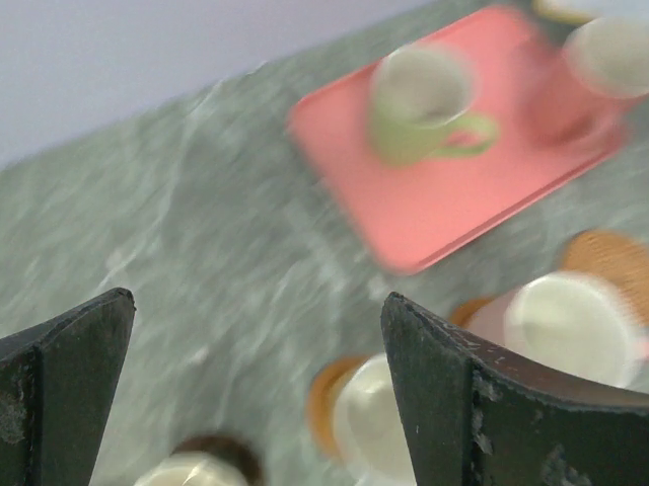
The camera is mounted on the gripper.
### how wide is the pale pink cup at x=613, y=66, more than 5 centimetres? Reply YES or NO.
YES

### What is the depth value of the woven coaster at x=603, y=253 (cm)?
42.4

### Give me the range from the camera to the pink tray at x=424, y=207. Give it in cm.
44.4

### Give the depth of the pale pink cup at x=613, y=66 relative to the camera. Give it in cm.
41.3

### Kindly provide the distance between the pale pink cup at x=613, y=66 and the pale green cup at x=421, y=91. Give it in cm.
19.2

